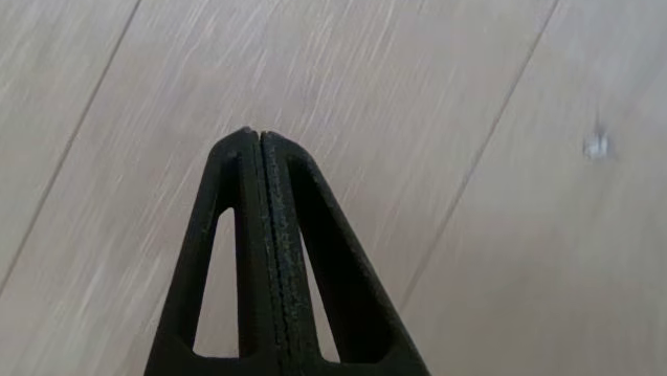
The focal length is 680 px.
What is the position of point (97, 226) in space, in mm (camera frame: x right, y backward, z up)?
(-106, -292, -17)

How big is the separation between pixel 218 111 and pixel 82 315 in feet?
0.369

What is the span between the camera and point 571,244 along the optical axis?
1.143 ft

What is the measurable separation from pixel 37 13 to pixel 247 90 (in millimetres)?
96

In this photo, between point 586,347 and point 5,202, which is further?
point 586,347

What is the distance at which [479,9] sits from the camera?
31.3 cm

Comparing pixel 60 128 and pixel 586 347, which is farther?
pixel 586 347

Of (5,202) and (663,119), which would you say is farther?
(663,119)

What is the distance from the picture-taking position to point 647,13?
1.114 feet

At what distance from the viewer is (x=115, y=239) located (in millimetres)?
295

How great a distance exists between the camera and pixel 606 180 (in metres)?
0.348

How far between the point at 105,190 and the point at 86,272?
0.039 meters

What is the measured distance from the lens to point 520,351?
35.6 cm

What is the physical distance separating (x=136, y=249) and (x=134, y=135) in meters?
0.052

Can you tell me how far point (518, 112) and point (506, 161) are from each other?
0.023 m

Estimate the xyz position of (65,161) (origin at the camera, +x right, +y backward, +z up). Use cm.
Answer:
(-11.8, -28.3, 1.2)

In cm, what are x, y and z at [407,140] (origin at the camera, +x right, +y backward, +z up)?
(3.1, -31.6, 2.1)

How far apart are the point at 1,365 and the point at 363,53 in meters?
0.217

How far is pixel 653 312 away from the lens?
1.223 feet

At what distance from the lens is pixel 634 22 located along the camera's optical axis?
1.109 ft

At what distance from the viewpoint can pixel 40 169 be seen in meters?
0.280
